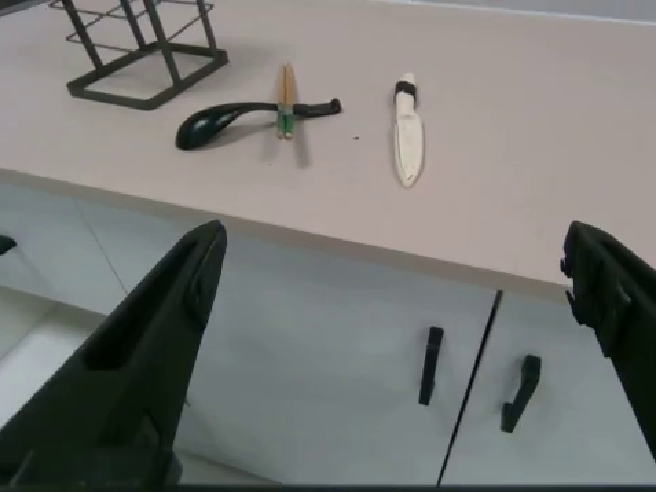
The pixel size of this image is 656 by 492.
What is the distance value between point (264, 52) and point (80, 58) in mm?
232

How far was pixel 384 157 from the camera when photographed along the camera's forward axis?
0.41m

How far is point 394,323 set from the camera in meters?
0.39

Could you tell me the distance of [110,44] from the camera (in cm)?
62.2

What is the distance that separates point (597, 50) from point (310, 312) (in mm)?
520

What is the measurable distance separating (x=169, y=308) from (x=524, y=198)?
337 mm

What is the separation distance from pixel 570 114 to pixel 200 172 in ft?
1.24

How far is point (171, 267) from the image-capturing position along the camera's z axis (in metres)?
0.10

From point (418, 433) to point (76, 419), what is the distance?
1.816 ft

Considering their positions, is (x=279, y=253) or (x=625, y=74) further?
(x=625, y=74)

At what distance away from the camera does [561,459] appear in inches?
18.93

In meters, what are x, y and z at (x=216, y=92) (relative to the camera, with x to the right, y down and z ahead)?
(-0.122, -0.170, 0.508)

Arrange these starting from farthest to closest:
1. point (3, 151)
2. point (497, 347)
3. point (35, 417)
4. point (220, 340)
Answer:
point (220, 340)
point (3, 151)
point (497, 347)
point (35, 417)

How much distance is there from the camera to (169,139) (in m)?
0.44

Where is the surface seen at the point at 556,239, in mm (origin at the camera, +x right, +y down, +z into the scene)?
(172, -4, 323)

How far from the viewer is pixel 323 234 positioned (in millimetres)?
339

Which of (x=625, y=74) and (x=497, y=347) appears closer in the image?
(x=497, y=347)

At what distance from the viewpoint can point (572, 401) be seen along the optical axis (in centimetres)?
38.6

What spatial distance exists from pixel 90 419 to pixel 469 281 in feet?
0.93

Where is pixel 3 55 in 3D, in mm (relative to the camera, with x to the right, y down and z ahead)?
(-415, -245, 610)

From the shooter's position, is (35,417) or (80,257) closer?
(35,417)

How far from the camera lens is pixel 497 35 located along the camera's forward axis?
1.985ft

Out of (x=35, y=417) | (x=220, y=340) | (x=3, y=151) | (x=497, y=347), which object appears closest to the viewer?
(x=35, y=417)
